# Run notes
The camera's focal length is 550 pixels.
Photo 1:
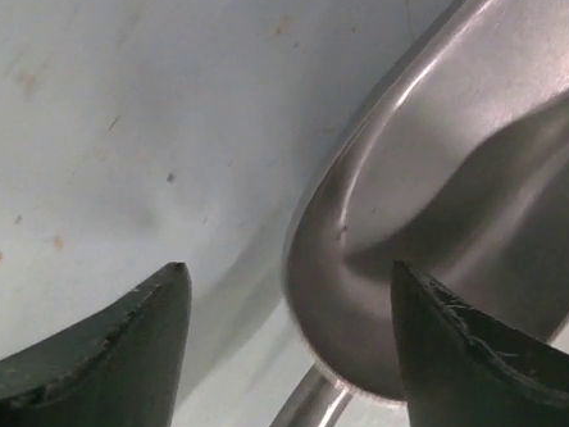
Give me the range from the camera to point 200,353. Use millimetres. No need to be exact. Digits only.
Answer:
179
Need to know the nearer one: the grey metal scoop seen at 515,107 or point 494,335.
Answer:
point 494,335
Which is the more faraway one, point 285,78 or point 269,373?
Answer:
point 269,373
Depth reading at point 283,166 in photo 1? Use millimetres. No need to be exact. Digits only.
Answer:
162
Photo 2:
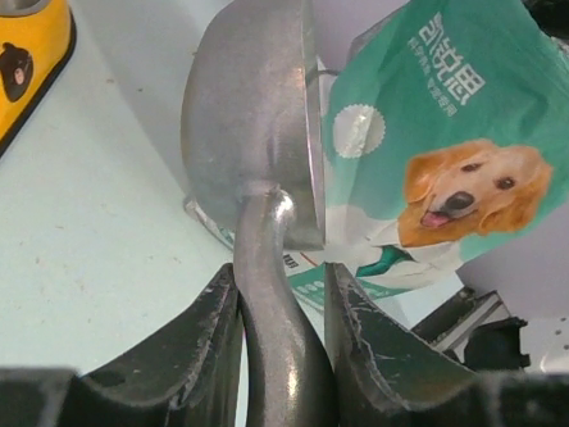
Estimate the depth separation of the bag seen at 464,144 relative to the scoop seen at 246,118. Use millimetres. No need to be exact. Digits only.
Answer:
236
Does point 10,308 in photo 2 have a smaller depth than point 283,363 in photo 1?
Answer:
No
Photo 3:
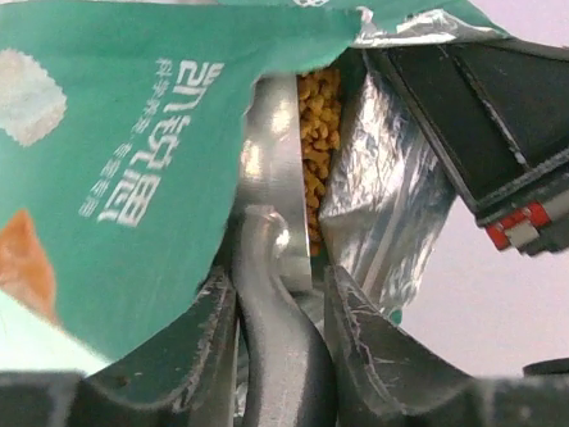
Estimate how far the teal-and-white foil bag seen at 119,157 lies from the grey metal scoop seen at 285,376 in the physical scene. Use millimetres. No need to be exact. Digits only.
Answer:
90
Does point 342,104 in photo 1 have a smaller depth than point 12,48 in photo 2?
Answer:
Yes
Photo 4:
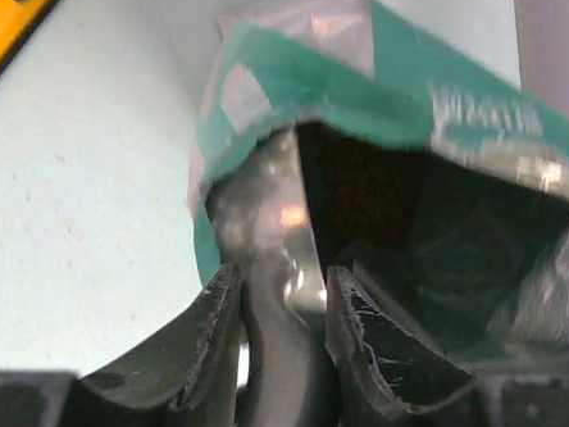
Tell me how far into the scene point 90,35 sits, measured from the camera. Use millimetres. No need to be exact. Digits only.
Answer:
439
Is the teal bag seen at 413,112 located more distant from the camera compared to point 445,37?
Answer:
No
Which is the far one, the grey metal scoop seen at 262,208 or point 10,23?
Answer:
point 10,23
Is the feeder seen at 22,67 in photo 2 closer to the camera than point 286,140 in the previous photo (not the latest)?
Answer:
No
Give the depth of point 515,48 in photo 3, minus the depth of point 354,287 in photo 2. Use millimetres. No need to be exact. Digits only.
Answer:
66
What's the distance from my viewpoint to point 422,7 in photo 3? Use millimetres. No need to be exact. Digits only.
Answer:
177
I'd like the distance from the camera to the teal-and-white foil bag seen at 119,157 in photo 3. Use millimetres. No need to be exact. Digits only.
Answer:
166
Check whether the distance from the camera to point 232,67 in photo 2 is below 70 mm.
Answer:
No
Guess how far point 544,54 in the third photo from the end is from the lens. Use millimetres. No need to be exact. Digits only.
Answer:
333
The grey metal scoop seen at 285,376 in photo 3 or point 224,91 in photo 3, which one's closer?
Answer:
grey metal scoop seen at 285,376 in photo 3
